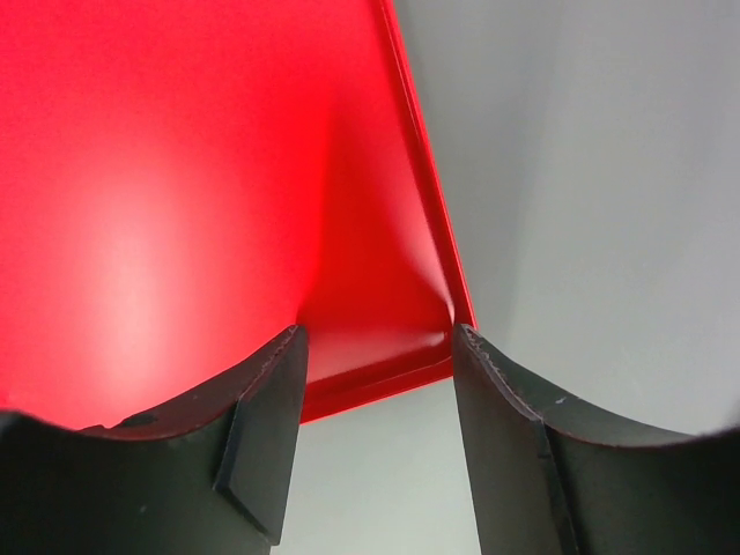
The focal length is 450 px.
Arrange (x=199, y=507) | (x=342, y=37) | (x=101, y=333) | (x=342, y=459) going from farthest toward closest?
(x=342, y=459) → (x=101, y=333) → (x=342, y=37) → (x=199, y=507)

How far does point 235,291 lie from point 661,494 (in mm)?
125

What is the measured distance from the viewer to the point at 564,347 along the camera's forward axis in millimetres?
158

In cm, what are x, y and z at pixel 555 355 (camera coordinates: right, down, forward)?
(6.4, 2.7, 15.9)

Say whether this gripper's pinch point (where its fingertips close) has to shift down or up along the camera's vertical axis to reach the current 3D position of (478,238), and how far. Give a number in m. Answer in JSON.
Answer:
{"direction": "up", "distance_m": 0.032}

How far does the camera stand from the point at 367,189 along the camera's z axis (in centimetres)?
13.6

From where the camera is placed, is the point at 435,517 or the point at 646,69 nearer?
the point at 646,69

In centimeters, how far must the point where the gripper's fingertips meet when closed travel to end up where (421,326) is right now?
1.5

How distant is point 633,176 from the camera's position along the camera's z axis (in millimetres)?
140

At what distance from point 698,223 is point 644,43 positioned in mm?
61

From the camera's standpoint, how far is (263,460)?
3.74 inches

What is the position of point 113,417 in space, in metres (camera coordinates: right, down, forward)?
(-0.090, 0.048, 0.154)

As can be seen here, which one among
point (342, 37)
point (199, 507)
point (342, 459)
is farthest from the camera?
point (342, 459)

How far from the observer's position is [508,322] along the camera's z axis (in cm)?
15.3

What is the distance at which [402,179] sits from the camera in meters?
0.14

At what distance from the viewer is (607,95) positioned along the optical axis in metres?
0.13

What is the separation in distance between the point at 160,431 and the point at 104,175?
96 millimetres

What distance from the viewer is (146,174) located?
0.13 m

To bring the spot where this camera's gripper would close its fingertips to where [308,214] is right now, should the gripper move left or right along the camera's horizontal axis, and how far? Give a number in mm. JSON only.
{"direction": "left", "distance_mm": 22}

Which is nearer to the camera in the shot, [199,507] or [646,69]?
[199,507]

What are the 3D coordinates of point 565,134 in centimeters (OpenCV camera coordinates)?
(5.7, -4.3, 13.4)

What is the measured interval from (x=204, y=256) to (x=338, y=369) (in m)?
0.06

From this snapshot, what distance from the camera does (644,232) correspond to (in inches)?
5.79

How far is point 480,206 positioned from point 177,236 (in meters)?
0.09

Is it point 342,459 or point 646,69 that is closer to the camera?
point 646,69

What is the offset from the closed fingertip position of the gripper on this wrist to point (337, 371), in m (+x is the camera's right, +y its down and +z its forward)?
(-0.014, 0.013, 0.006)

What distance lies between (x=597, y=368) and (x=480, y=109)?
10.1cm
